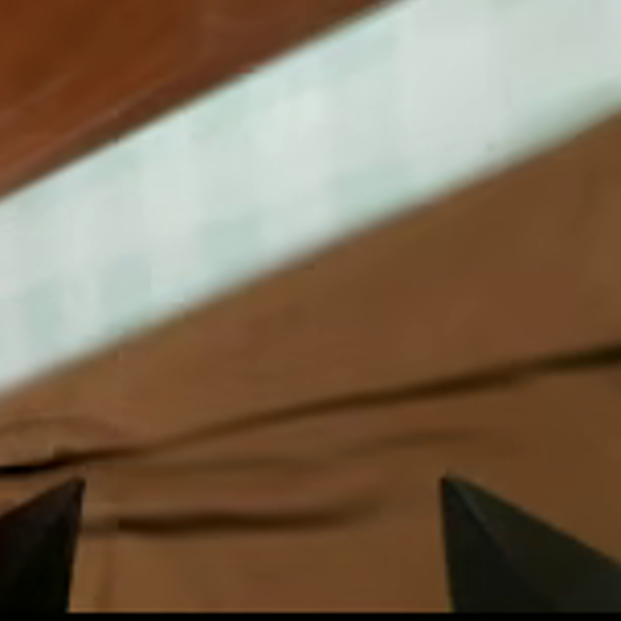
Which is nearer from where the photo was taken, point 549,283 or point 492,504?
point 492,504

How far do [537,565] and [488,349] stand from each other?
178 mm

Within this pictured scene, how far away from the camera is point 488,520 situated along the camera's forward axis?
0.171 m

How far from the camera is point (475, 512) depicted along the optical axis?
6.95 inches

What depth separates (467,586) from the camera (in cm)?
18.2

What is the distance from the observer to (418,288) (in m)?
0.346

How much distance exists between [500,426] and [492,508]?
153mm

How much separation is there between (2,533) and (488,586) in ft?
0.284

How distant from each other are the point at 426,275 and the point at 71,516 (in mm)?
193

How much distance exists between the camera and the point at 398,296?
1.153 feet

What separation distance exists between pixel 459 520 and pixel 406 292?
17.2cm

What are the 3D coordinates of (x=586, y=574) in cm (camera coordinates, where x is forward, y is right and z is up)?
(14.6, 4.2, -4.0)

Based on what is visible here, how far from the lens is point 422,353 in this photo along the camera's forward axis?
13.46 inches

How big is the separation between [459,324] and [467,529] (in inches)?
6.32

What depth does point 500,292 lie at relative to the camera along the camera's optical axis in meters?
0.324

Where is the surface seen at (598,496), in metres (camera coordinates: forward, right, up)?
(0.304, 0.092, -0.059)

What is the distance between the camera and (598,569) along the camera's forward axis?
0.149 m

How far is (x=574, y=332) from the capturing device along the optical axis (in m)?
0.306

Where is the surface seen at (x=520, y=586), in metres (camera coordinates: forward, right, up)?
(0.153, 0.034, -0.045)
